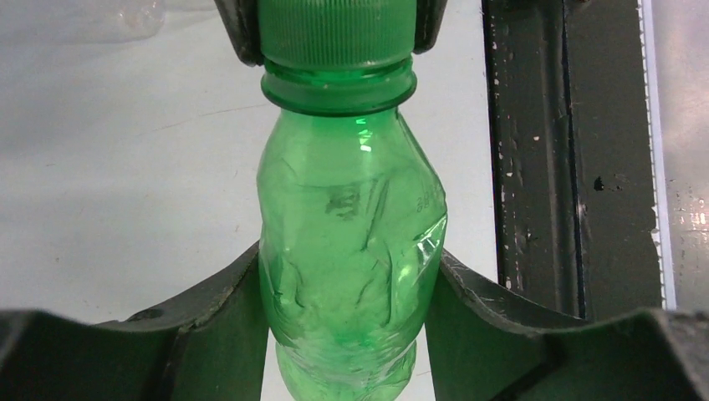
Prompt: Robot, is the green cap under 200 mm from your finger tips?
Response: yes

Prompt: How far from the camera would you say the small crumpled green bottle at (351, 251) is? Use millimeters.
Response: 84 mm

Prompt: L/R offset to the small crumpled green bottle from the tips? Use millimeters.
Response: 1 mm right

